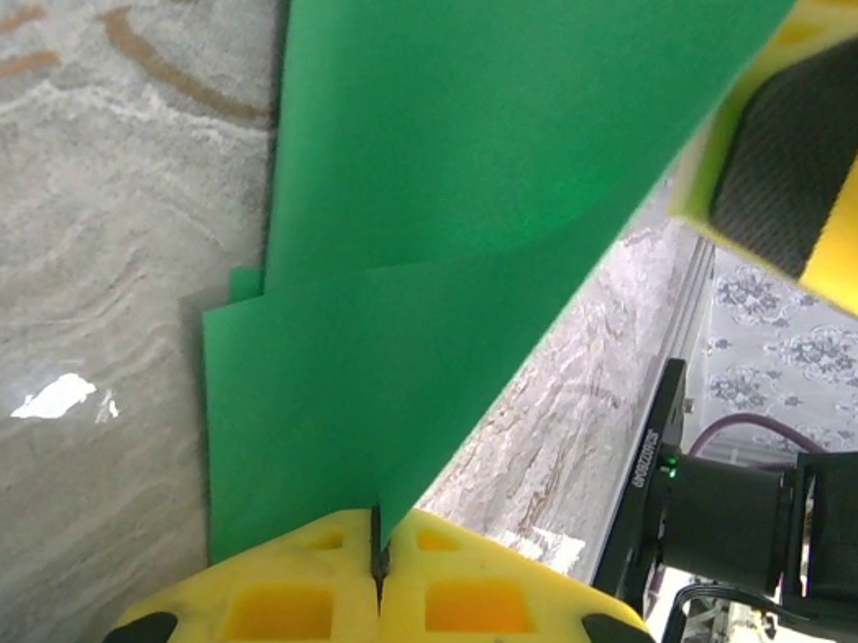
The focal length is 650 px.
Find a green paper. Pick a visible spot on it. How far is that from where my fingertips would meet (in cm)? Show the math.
Where the fingertips would meet: pixel (377, 548), depth ≈ 9.3 cm
Green paper: pixel (501, 74), depth ≈ 7.6 cm
Forward = object depth - fingertip depth = 7.6 - 9.3 = -1.7 cm
Right of the fingertips ≈ 1.4 cm
Down from the fingertips ≈ -6.2 cm
Distance = √(forward² + right² + down²) = √((-1.7)² + 1.4² + (-6.2)²) = 6.6 cm
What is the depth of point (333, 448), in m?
0.085
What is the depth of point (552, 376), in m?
0.196
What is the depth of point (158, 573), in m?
0.072
